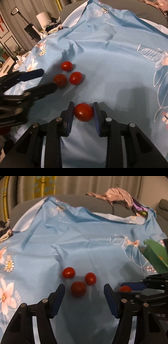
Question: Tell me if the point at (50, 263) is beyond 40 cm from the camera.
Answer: Nope.

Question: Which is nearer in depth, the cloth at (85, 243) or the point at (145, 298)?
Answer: The point at (145, 298).

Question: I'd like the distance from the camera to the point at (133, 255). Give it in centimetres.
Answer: Approximately 25.5 cm.

